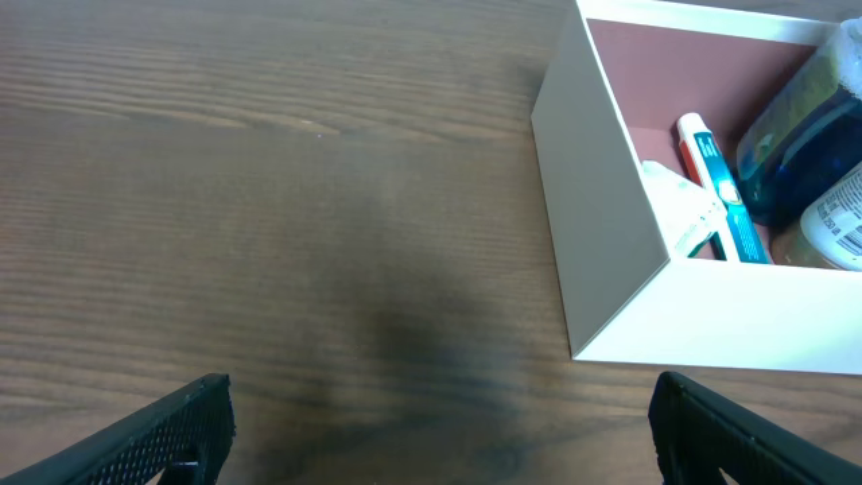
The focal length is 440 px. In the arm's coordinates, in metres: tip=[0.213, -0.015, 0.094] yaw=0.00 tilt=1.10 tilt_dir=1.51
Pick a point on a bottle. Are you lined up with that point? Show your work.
Bottle: at (822, 241)
Spot straight below the gripper: (400, 478)
Offset right in the picture ≈ 0.222 m
Offset up in the picture ≈ 0.113 m
Picture right, in the arm's axes = (cos(yaw), sin(yaw)) = (cos(0.00), sin(0.00)) = (1.000, 0.000)
Picture up, in the arm's axes = (-sin(yaw), cos(yaw)) = (0.000, 1.000)
Move = offset right × picture right + offset up × picture up = 0.222 × (1.000, 0.000) + 0.113 × (0.000, 1.000) = (0.222, 0.113) m
New position = tip + move = (0.213, -0.015) + (0.222, 0.113) = (0.435, 0.098) m
Distance to move = √(0.222² + 0.113²) = 0.249 m
Lined up (within 0.02 m)? 0.249 ≥ 0.02, so no
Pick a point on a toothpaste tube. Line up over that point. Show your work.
Toothpaste tube: at (741, 248)
Spot straight below the gripper: (400, 478)
Offset right in the picture ≈ 0.191 m
Offset up in the picture ≈ 0.119 m
Picture right, in the arm's axes = (cos(yaw), sin(yaw)) = (cos(0.00), sin(0.00)) = (1.000, 0.000)
Picture up, in the arm's axes = (-sin(yaw), cos(yaw)) = (0.000, 1.000)
Move = offset right × picture right + offset up × picture up = 0.191 × (1.000, 0.000) + 0.119 × (0.000, 1.000) = (0.191, 0.119) m
New position = tip + move = (0.213, -0.015) + (0.191, 0.119) = (0.404, 0.104) m
Distance to move = √(0.191² + 0.119²) = 0.225 m
Lined up already (within 0.02 m)? 0.225 ≥ 0.02, so no
